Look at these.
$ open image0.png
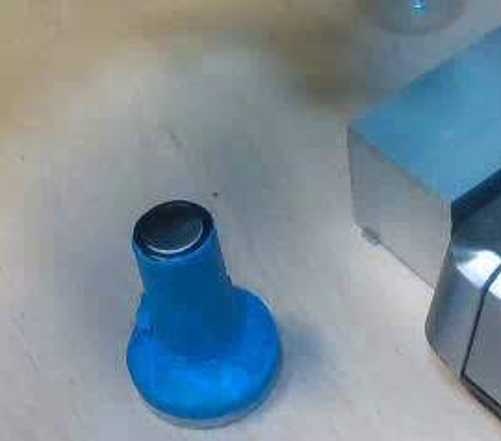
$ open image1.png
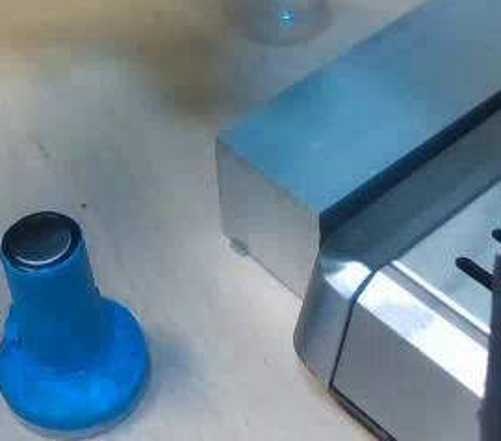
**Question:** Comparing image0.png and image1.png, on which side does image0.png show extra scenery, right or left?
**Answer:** left

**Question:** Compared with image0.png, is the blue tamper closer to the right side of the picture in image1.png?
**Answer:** no

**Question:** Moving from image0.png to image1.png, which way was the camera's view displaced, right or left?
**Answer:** right

